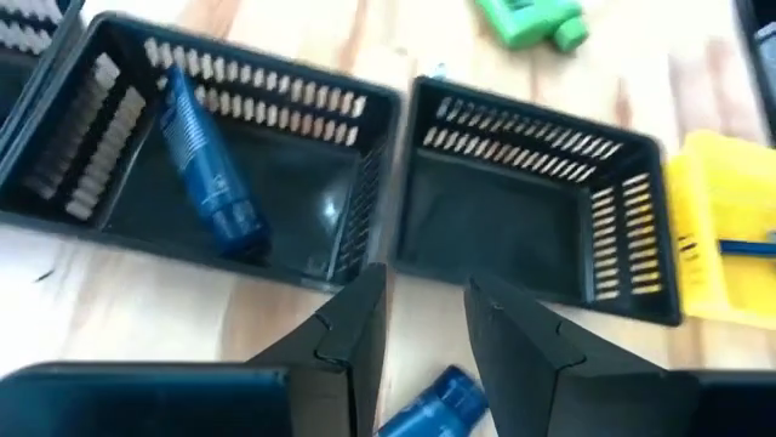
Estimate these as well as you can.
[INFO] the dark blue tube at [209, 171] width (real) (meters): 0.028
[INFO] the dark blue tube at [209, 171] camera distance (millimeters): 201
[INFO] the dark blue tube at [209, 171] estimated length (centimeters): 10.2
